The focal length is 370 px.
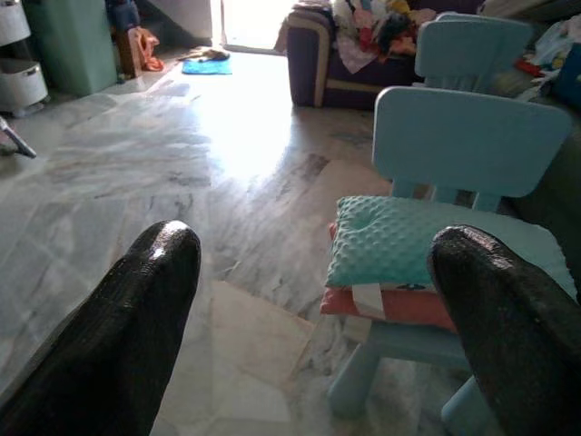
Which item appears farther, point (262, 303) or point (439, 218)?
point (262, 303)

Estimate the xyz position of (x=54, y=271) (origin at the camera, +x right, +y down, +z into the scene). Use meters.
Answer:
(-0.733, 0.161, 1.136)

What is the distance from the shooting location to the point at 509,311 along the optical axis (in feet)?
0.232

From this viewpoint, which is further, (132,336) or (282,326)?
(282,326)

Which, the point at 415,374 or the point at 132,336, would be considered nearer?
the point at 132,336

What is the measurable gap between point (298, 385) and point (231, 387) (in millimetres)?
163

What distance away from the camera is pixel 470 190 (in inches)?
31.33

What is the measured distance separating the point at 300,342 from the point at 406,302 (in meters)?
0.427

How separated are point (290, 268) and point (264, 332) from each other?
0.830ft

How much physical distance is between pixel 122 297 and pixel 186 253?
0.025 meters

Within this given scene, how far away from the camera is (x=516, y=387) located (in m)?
0.071

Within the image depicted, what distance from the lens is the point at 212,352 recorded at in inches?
37.80

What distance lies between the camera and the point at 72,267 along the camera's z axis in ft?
3.774

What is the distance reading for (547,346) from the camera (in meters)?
0.062

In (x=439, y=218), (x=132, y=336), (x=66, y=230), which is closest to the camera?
(x=132, y=336)

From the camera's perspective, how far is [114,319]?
0.063 m

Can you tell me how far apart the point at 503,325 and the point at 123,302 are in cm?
7.3

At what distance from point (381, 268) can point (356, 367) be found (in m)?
0.263

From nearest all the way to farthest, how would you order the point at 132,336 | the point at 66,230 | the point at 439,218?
the point at 132,336
the point at 439,218
the point at 66,230

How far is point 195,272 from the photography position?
99mm

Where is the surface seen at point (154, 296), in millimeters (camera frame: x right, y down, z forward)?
(-27, 15, 73)

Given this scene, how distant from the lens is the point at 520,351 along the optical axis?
0.069 metres

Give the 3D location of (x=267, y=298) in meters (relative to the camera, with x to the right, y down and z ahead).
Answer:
(-0.078, 0.238, 1.108)
